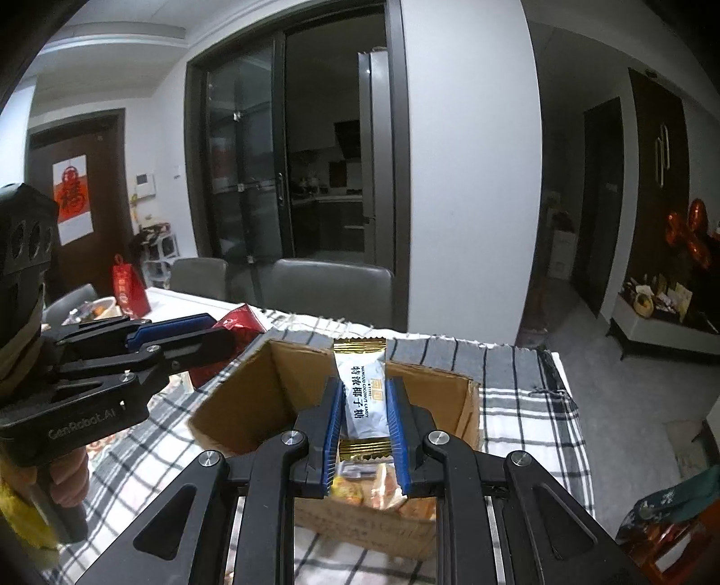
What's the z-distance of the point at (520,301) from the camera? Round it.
47 inches from the camera.
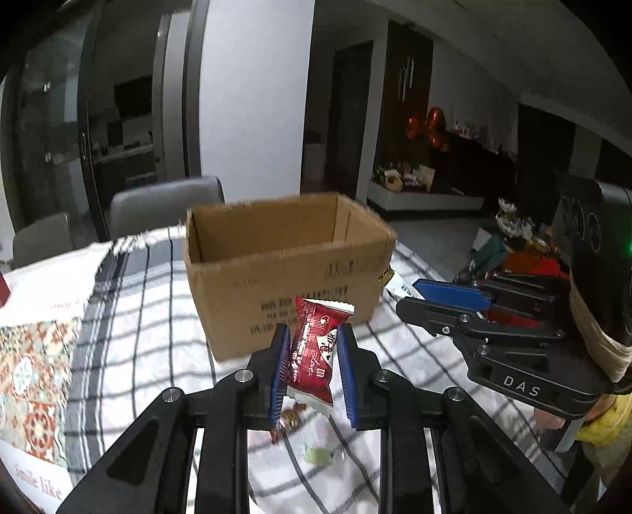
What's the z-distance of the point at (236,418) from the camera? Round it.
2 inches from the camera.
